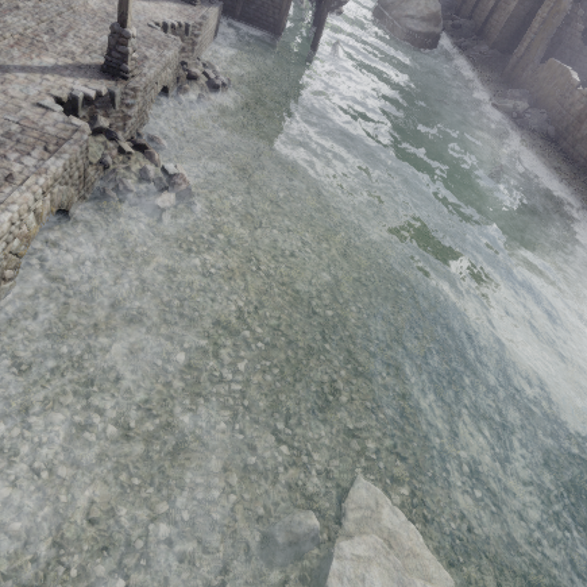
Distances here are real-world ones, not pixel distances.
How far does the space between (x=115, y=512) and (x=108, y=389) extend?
2.15 meters

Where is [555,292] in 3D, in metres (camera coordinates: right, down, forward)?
(10.39, -0.06, 17.23)

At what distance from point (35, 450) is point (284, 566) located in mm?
4454

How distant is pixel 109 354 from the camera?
8.44 m

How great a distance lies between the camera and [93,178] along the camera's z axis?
10889 mm

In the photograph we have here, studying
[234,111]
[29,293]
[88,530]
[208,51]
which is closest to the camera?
[88,530]

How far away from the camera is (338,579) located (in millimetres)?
7067

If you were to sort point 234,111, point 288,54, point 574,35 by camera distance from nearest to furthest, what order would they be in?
point 234,111 < point 288,54 < point 574,35

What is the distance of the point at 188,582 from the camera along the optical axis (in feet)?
21.5

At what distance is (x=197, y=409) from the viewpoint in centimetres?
841

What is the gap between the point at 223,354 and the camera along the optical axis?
375 inches

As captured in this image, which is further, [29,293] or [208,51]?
[208,51]

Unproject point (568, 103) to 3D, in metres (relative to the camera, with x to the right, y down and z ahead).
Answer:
(18.33, -12.68, 28.82)

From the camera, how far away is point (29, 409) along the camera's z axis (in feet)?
23.4

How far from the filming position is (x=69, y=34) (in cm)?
1323

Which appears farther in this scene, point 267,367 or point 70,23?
point 70,23

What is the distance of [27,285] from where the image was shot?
8.63m

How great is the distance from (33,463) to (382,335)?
28.1 ft

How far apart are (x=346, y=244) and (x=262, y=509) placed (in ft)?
29.3

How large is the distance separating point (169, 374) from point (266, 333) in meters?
2.64

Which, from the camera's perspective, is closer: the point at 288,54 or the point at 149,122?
the point at 149,122

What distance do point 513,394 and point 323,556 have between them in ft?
25.1

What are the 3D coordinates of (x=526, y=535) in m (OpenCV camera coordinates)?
(5.03, 5.21, 9.40)
